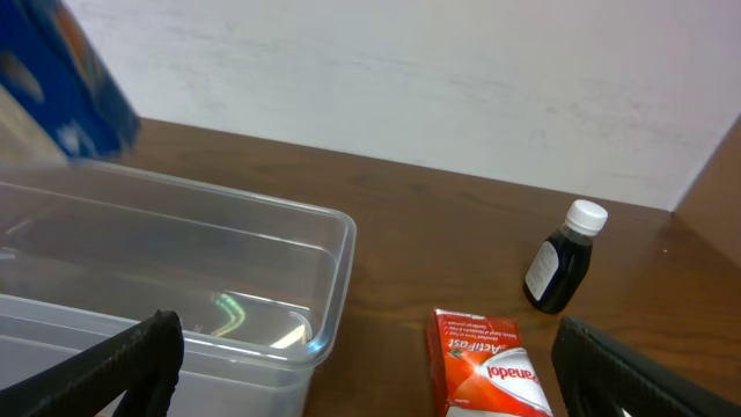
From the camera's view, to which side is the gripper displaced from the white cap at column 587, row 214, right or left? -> Left
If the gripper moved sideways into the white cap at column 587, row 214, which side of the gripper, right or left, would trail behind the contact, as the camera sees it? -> Left
